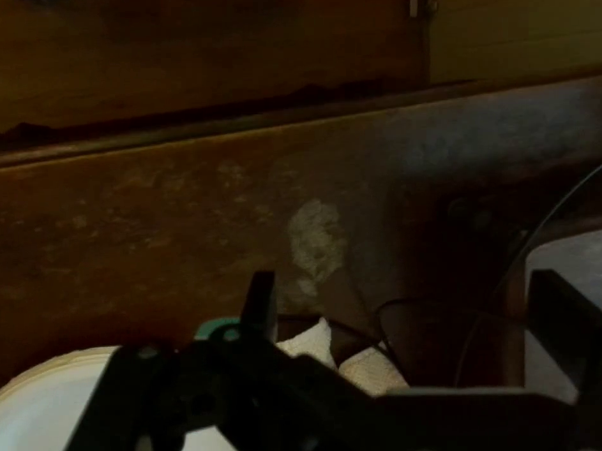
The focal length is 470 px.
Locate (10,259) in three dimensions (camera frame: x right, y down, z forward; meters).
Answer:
(-0.228, 0.027, 0.376)

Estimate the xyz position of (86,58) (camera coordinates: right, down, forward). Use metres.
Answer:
(-0.503, -0.393, 1.122)

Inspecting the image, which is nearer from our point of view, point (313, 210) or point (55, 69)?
point (313, 210)

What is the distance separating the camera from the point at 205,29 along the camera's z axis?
1.144 m

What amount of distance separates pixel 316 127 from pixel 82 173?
0.187 m

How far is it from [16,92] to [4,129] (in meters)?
0.096

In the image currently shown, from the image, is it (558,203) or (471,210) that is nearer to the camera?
(558,203)

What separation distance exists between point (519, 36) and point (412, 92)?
597 mm

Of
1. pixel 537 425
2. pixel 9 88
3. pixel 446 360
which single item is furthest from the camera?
pixel 9 88

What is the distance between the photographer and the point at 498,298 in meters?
0.337

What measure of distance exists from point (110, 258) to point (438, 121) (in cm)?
30.0

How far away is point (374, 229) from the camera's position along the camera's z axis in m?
0.424

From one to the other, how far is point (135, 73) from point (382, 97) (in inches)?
36.13

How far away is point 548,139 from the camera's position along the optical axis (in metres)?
0.428

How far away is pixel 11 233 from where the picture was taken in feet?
1.216

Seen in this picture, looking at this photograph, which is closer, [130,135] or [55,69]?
[130,135]

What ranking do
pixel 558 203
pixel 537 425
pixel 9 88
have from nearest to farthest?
pixel 537 425 < pixel 558 203 < pixel 9 88

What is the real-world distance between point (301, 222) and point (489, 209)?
6.18 inches

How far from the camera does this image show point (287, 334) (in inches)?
17.38

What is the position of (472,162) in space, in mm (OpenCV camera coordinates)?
(156, -58, 422)

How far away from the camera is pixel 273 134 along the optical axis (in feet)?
1.258

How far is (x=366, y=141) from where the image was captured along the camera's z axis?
398 millimetres

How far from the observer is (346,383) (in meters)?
0.090
